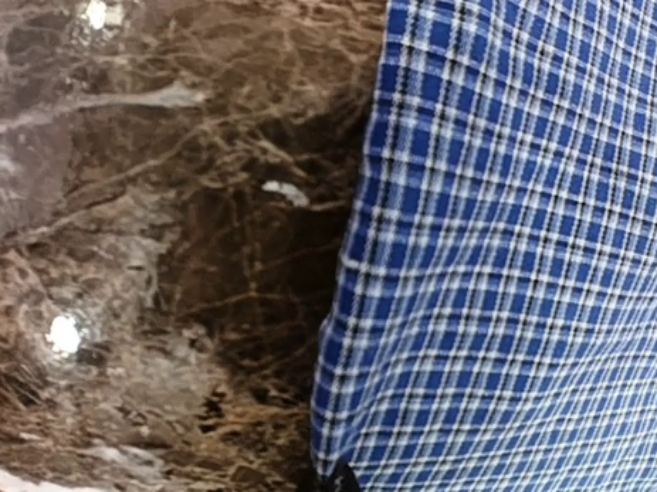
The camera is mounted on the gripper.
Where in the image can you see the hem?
346,297
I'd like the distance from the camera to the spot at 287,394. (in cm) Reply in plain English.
I'd say 9.9 cm.
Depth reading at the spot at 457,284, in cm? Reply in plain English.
It's about 9.4 cm away.
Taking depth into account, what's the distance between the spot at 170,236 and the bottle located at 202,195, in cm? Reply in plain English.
The camera can't see the bottle from here.
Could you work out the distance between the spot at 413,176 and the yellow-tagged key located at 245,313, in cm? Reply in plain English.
This photo doesn't show any yellow-tagged key.
